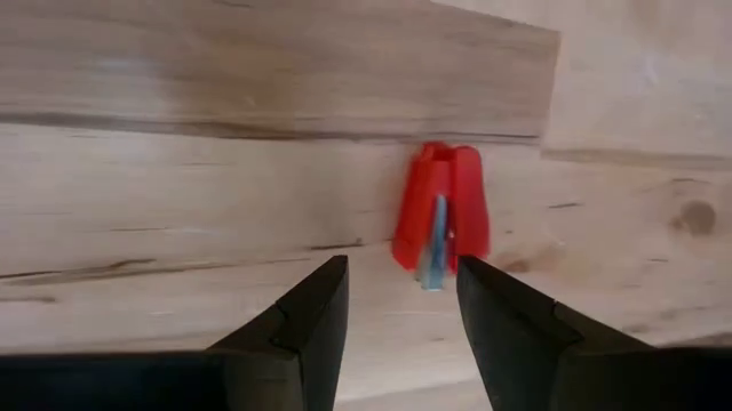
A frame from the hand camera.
measured depth of the red stapler remover at [440, 223]	10.9 cm
measured distance the surface at [278, 304] to the red stapler remover at [440, 223]	5.4 cm
point-to-point distance the surface at [207, 231]–the surface at [453, 290]	8.5 cm
the surface at [453, 290]-the surface at [278, 304] closer to camera	the surface at [278, 304]
depth of the surface at [519, 168]	13.3 cm
distance from camera to the surface at [400, 308]	12.9 cm
depth reading for the surface at [207, 231]	10.1 cm
the surface at [703, 324] depth value	20.0 cm
